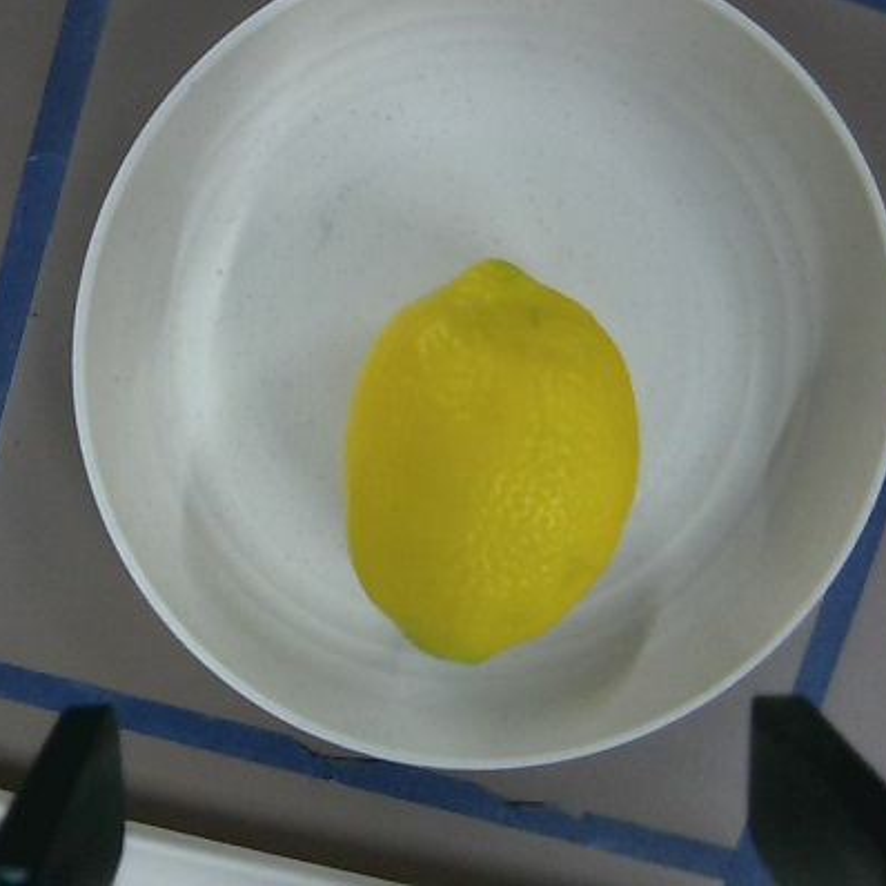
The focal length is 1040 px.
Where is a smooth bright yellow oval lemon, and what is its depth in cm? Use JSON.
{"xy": [495, 461], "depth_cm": 20.7}
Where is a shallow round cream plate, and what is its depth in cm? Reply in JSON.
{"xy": [214, 194], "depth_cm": 25.3}
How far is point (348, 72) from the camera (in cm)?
25.1
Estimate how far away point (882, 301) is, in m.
0.25
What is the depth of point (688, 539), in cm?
27.4
